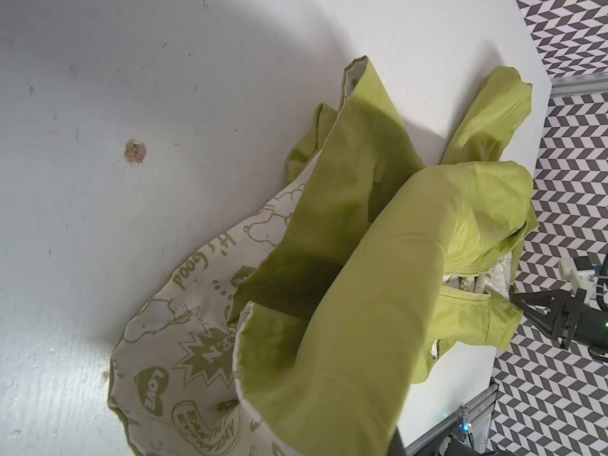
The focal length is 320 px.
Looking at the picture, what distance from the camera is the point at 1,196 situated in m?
0.173

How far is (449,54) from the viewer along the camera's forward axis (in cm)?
38.2

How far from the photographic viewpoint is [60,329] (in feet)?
0.631

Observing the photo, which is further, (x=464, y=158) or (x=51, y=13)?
(x=464, y=158)

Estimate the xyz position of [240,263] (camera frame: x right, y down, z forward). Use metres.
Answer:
(-0.043, 0.025, 0.235)

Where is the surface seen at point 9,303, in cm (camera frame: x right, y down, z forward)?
(-14.0, 3.5, 17.9)

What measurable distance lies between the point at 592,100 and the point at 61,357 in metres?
0.924

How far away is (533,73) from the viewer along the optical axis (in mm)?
574

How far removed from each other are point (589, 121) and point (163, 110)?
2.722ft

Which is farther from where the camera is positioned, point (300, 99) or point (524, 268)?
point (524, 268)

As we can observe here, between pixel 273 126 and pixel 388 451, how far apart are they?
0.223 m

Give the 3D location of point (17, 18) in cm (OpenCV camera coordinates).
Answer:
(-12.7, -8.8, 17.1)

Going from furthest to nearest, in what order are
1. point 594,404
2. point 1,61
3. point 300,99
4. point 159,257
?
point 594,404, point 300,99, point 159,257, point 1,61

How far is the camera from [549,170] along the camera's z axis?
66.5cm

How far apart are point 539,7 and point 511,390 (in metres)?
0.767

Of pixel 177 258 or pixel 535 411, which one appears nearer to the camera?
pixel 177 258

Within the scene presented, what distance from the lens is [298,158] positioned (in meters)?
0.267

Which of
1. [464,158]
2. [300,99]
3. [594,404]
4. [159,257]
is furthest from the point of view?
[594,404]

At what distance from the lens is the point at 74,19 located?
182 mm

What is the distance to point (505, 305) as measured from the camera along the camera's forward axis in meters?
0.497

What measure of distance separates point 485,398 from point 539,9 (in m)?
0.742

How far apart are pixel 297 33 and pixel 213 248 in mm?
168

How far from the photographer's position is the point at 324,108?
27.4 cm
